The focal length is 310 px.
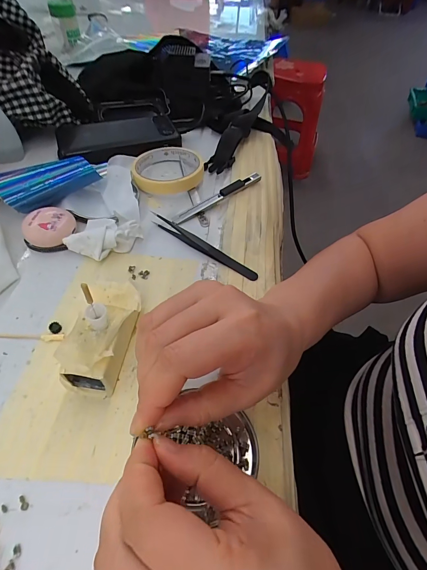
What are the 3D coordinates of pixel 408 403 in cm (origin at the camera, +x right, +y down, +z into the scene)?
(14.6, 8.9, 23.4)

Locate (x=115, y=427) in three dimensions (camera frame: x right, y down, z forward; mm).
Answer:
(-68, 98, 216)

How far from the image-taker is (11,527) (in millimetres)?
179

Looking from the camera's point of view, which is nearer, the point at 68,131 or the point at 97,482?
the point at 97,482

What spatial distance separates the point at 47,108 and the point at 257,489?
0.466 meters

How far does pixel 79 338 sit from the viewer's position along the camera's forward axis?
0.718ft

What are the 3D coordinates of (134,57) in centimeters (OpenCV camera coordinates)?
(-12.3, -35.4, 48.5)

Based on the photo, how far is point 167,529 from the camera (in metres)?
0.113

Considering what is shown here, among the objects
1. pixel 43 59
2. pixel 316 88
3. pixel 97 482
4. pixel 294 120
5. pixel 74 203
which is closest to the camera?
pixel 97 482

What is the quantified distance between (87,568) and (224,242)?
0.268 meters

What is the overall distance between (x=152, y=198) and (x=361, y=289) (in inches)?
10.02

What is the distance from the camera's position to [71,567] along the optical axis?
0.170 m

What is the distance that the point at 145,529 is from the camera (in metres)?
0.114

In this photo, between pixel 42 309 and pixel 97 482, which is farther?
pixel 42 309

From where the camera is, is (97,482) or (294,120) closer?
(97,482)

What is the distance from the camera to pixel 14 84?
1.205 feet

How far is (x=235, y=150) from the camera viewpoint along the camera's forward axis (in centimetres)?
42.1

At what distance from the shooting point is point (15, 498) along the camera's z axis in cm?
18.7

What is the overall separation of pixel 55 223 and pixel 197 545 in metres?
0.287

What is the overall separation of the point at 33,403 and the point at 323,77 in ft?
5.969

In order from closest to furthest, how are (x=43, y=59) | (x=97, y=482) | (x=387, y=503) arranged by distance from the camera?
(x=97, y=482) < (x=387, y=503) < (x=43, y=59)

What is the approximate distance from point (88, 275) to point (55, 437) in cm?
13.9

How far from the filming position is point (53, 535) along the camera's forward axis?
0.584 feet
